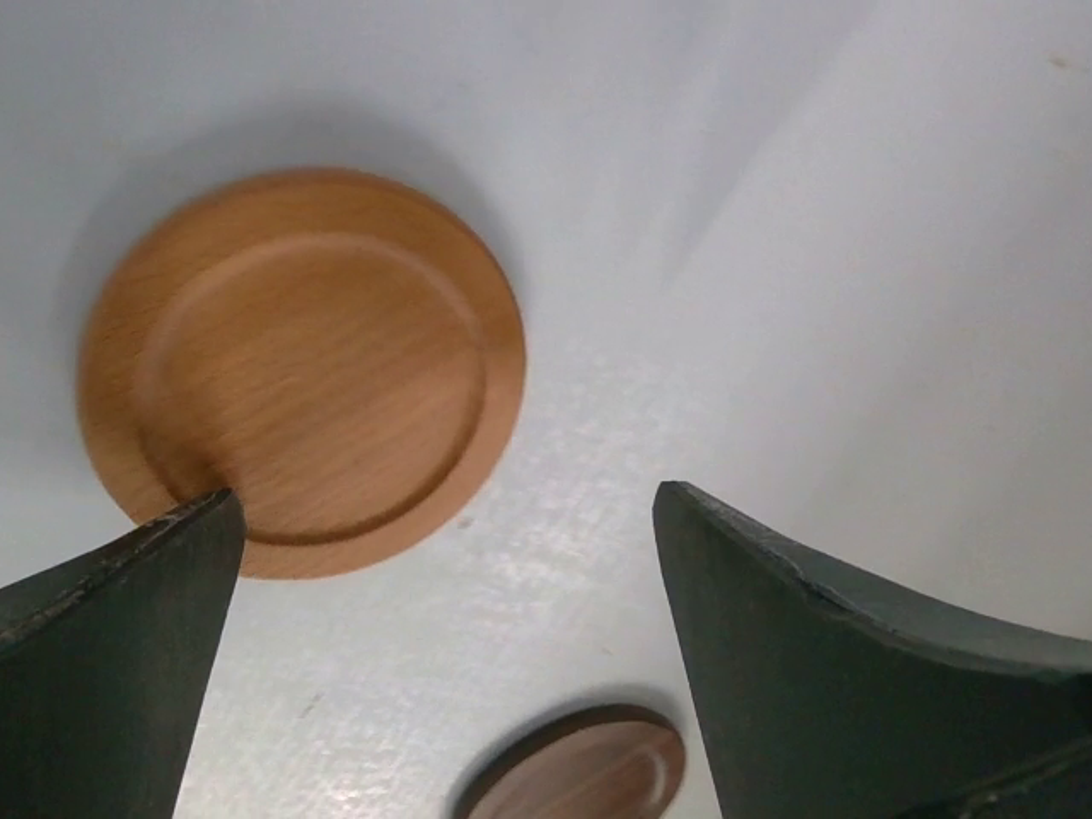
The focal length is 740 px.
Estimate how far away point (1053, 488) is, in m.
0.28
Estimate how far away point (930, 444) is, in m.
0.24
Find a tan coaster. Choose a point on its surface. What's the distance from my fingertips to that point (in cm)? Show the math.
Where the fingertips would meet: at (440, 505), depth: about 14.9 cm
Tan coaster: at (301, 374), depth: about 14.5 cm
Ahead = object depth - fingertip depth = 14.5 - 14.9 = -0.4 cm
Right of the fingertips: about -2.8 cm
Down from the fingertips: about -2.6 cm
Straight-line distance = sqrt(ahead^2 + right^2 + down^2) = sqrt((-0.4)^2 + (-2.8)^2 + (-2.6)^2) = 3.8 cm
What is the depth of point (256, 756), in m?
0.20
